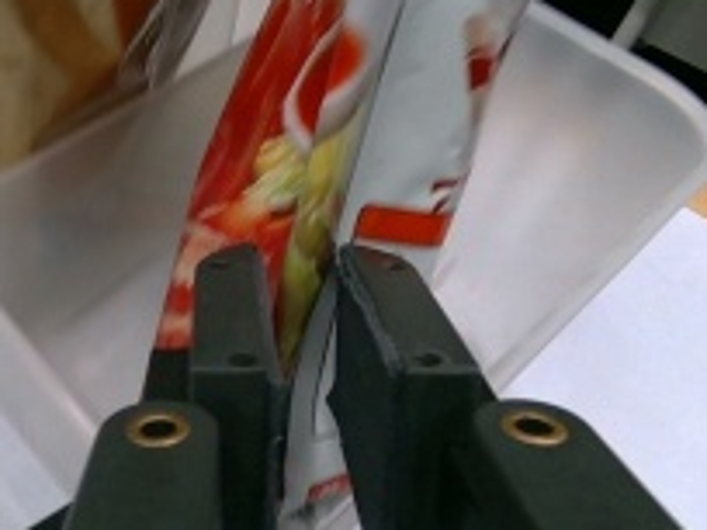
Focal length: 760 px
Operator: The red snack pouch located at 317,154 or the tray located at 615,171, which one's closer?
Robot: The red snack pouch is nearer the lens.
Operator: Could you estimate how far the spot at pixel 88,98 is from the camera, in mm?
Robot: The spot at pixel 88,98 sits about 146 millimetres away.
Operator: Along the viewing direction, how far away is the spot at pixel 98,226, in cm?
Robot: That's 17.9 centimetres.
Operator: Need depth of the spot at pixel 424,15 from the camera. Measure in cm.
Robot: Estimated at 10.3 centimetres.
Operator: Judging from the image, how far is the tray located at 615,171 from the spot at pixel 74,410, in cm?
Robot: 13.9 centimetres
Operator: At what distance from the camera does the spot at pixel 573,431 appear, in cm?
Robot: The camera is 7.2 centimetres from the spot at pixel 573,431.
